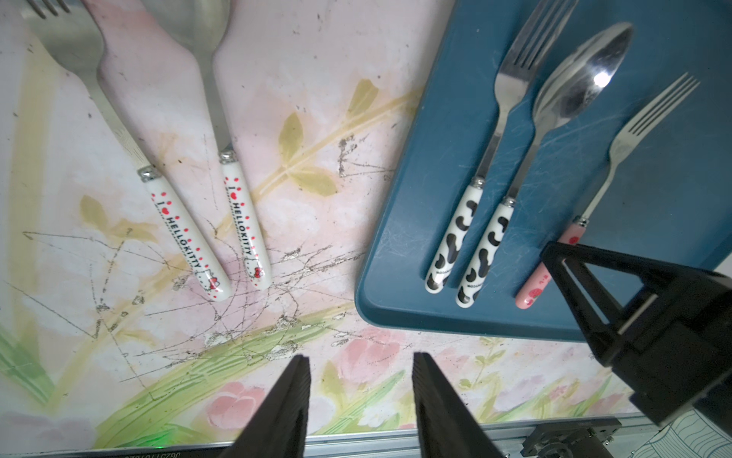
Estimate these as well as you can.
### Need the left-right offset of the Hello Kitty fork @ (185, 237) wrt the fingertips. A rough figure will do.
0.10m to the left or so.

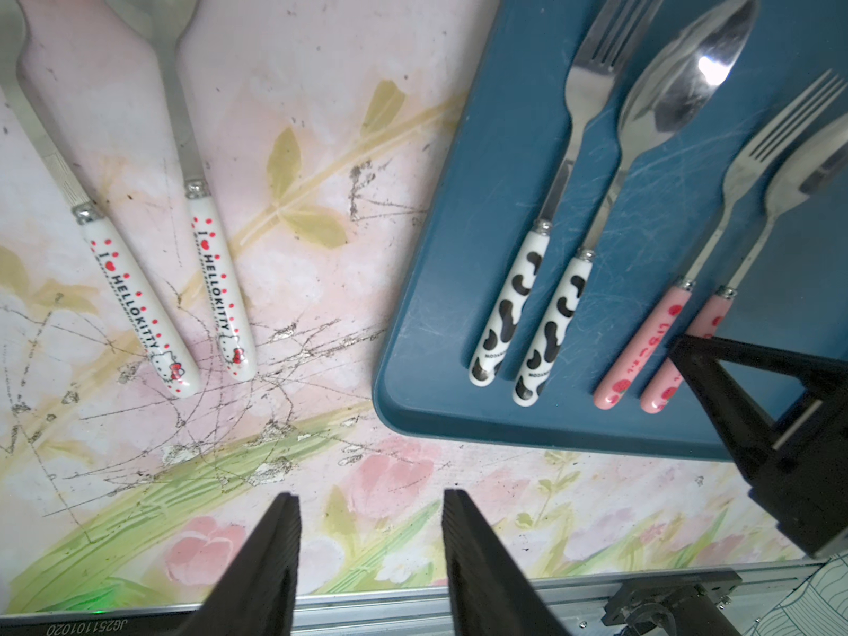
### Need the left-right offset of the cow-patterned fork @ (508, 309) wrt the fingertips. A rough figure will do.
0.07m to the right or so.

